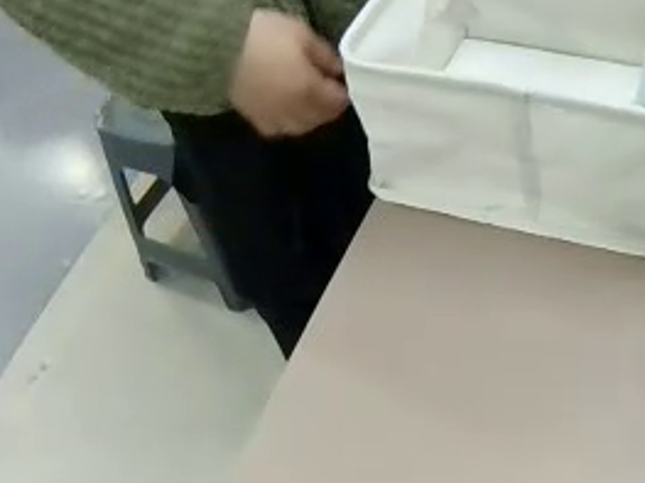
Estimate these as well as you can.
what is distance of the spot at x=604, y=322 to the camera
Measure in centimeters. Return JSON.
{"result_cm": 59.1}
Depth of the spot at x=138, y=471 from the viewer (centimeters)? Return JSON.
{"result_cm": 159.5}
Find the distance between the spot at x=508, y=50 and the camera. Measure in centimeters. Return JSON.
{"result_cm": 78.8}
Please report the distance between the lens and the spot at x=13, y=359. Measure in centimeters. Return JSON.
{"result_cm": 183.8}
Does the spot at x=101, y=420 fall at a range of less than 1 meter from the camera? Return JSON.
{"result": false}
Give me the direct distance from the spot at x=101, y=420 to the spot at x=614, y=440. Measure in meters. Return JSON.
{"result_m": 1.326}
